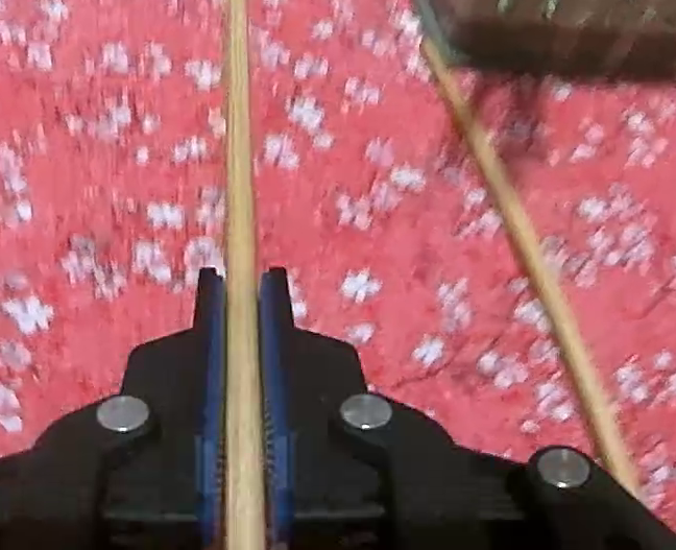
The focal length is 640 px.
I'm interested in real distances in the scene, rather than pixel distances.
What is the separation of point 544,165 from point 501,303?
62 mm

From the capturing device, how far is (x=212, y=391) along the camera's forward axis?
0.298 ft

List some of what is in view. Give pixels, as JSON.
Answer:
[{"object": "long chopstick", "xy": [238, 99]}]

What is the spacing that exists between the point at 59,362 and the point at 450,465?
11.1 centimetres

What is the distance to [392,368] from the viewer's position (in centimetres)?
17.2

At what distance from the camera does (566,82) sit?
249mm

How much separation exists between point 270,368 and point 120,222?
9.9 cm

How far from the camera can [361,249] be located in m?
0.189

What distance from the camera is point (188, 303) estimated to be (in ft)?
0.556

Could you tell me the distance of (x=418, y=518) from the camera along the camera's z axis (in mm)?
72

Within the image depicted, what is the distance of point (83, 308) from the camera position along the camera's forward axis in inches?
6.36

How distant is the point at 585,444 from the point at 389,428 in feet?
0.360

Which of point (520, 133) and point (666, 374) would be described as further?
point (520, 133)

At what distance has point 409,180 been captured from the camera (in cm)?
20.6

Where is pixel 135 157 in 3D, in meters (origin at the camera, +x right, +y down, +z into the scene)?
(-0.063, -0.036, 0.189)

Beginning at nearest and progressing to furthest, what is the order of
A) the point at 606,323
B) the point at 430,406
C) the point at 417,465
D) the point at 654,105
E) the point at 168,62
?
the point at 417,465 < the point at 430,406 < the point at 606,323 < the point at 168,62 < the point at 654,105

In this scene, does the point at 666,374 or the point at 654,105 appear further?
the point at 654,105

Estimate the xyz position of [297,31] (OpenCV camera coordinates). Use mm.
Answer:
(-14, -93, 234)
